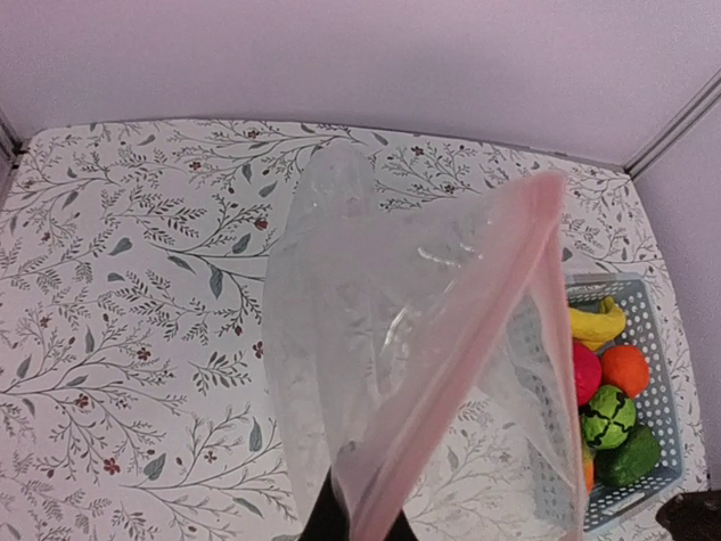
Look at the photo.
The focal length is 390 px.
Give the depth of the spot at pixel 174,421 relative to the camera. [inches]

13.4 in

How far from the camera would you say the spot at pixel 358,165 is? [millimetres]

505 mm

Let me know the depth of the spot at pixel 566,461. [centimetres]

36.5 cm

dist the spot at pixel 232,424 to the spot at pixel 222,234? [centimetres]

21.5 cm

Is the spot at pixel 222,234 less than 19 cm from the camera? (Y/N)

N

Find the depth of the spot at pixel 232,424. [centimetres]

35.3 cm

